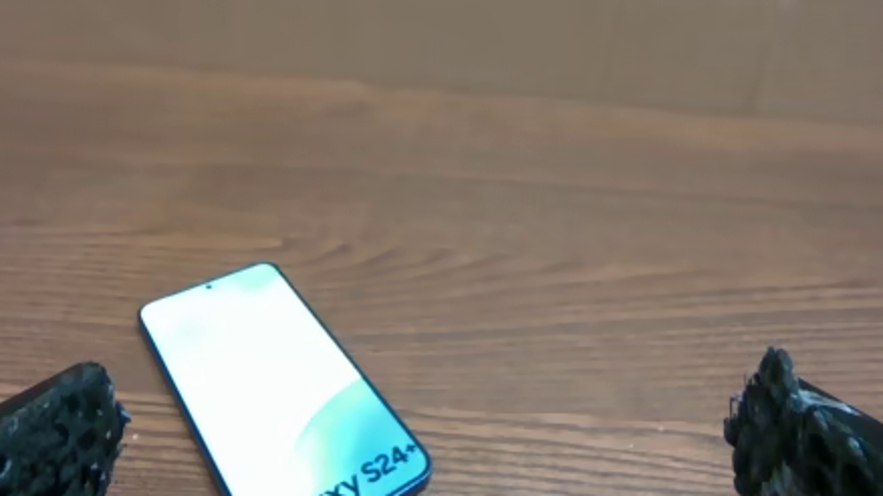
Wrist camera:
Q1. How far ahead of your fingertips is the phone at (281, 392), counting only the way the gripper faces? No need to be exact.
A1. Close to 15 cm.

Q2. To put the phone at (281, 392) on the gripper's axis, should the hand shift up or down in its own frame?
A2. The gripper should go down.

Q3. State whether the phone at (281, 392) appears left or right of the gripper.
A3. Left, as far as I can tell.

